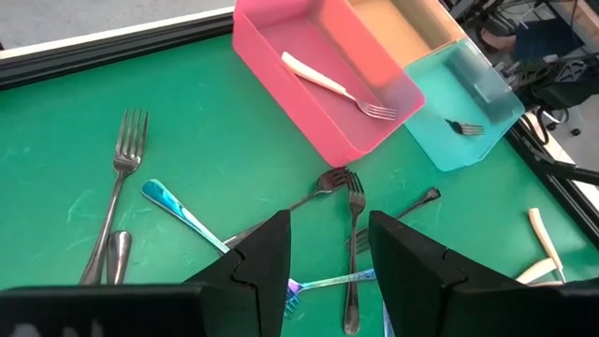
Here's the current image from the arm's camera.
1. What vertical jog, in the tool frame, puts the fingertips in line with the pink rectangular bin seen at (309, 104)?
up 6 millimetres
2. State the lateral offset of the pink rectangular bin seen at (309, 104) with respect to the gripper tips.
left 3 millimetres
